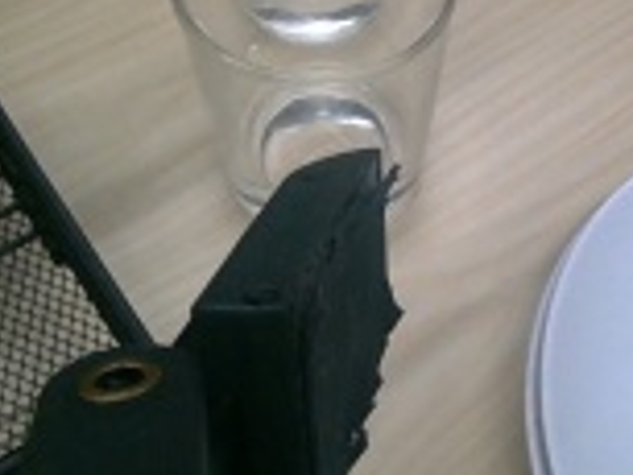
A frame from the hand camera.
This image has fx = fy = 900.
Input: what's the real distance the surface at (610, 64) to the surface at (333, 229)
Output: 27.3 centimetres
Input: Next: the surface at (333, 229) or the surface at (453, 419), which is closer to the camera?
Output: the surface at (333, 229)
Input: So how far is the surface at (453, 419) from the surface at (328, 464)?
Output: 18.6 centimetres
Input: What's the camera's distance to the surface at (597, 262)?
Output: 26.1 centimetres
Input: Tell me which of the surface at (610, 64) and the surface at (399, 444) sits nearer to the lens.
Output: the surface at (399, 444)
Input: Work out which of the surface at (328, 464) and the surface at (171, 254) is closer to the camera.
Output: the surface at (328, 464)
